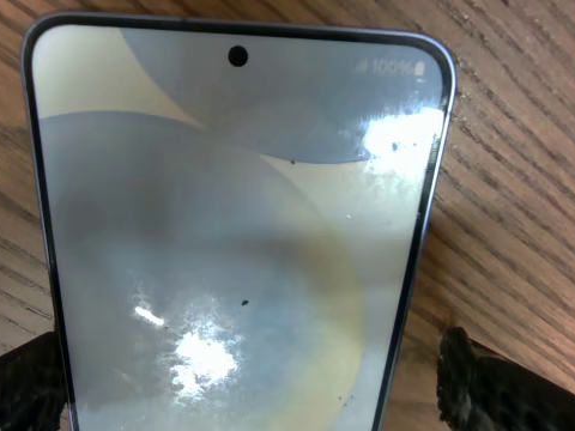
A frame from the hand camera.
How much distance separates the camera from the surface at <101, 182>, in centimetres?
Approximately 7.2 cm

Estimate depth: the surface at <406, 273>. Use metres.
Approximately 0.083 m

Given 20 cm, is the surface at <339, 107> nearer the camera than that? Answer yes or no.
Yes

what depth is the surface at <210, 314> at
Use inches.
Approximately 3.3 in

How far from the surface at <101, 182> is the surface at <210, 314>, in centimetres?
Approximately 3.5 cm

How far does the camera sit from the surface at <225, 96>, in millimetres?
Approximately 69 mm

